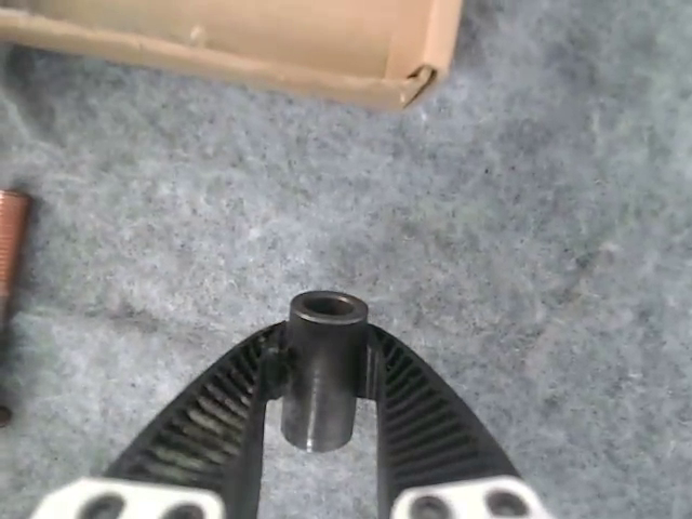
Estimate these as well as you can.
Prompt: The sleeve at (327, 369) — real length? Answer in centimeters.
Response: 3.9 cm

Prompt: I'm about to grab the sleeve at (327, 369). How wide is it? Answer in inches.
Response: 0.7 in

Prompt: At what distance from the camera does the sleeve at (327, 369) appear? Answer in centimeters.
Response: 11.4 cm

